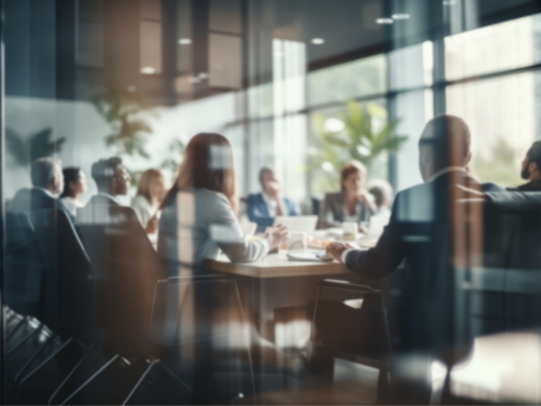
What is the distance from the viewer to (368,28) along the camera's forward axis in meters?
2.62

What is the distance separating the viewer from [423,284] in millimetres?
2027

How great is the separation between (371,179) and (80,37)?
7.63 feet

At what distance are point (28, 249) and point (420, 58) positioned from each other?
6.30 feet

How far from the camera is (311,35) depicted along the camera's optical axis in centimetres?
275

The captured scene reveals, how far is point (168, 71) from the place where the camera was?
82.7 inches

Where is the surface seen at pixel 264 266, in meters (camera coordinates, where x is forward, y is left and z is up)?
(1.98, 0.02, -0.24)

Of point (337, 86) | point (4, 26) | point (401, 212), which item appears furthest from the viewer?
point (337, 86)

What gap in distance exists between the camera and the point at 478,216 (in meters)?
1.96

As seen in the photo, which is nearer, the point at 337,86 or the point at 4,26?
the point at 4,26

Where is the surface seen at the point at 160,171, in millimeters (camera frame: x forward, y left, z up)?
(2098, 443, 128)

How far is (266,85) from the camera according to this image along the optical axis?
88.2 inches

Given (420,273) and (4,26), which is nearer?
(420,273)

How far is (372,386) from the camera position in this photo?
7.61 ft

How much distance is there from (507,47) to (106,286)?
6.23ft

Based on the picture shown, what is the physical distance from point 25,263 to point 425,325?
5.92 feet

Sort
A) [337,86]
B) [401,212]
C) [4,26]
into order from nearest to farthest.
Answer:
[401,212] < [4,26] < [337,86]

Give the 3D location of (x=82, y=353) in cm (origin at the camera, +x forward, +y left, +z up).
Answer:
(227, 81, -65)

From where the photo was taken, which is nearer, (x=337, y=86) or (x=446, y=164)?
(x=446, y=164)

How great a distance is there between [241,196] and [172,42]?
694mm

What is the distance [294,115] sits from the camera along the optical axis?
90.6 inches

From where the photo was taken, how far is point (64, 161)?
2.18 metres

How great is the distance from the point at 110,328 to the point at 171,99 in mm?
984
